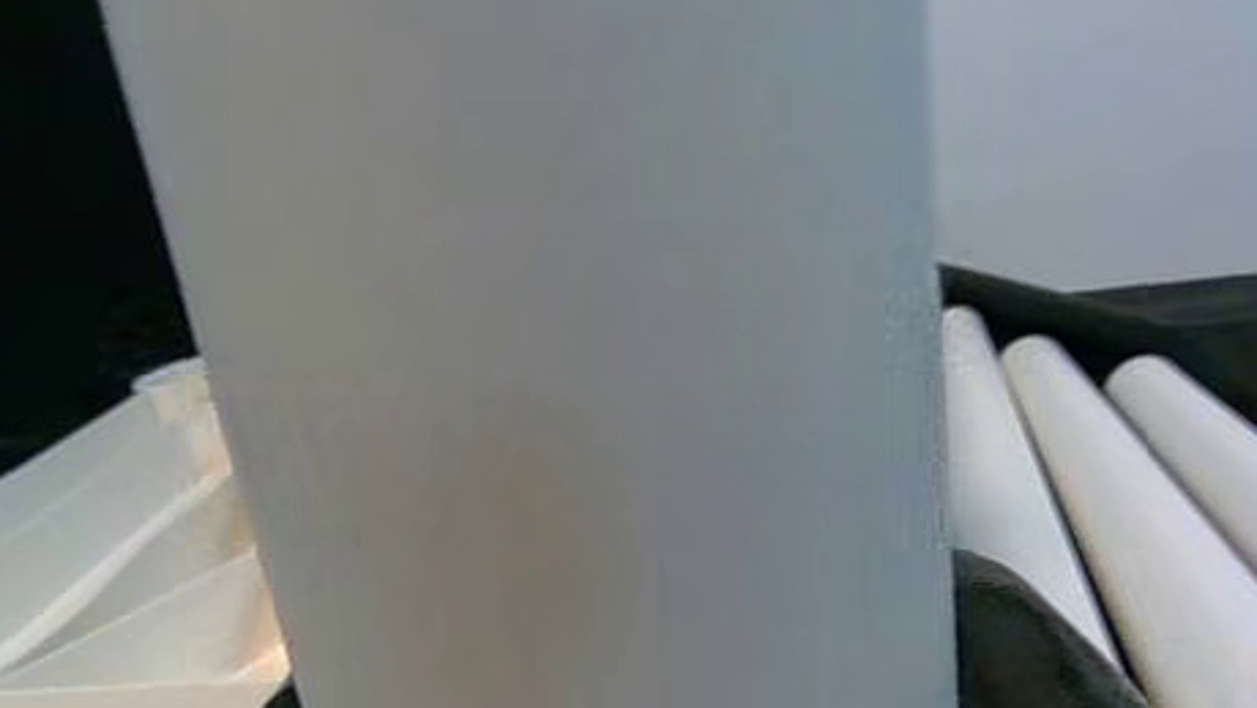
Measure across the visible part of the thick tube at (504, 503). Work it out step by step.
Real size ≈ 3.6 cm
Endpoints: (252, 515), (934, 483)
Apparent size = √((934 − 252)² + (515 − 483)²) = 683 px
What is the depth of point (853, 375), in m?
0.054
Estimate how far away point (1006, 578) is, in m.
0.074
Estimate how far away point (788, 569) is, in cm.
5.3
